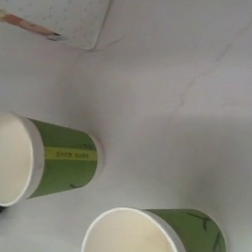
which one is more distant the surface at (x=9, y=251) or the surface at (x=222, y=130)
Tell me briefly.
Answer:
The surface at (x=9, y=251), I'd say.
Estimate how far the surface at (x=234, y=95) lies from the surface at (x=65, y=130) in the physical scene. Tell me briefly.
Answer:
The distance is about 0.172 metres.
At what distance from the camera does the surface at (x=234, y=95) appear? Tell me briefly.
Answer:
That's 0.306 metres.
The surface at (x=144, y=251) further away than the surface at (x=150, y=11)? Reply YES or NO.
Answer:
NO
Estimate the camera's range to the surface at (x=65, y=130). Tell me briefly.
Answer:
It's about 0.361 metres away.
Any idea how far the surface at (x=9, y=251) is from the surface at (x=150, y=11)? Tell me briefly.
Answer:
Approximately 0.376 metres.
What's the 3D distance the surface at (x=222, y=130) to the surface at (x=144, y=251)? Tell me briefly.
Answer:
Approximately 0.131 metres.
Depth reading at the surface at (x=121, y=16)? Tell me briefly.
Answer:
It's roughly 0.396 metres from the lens.
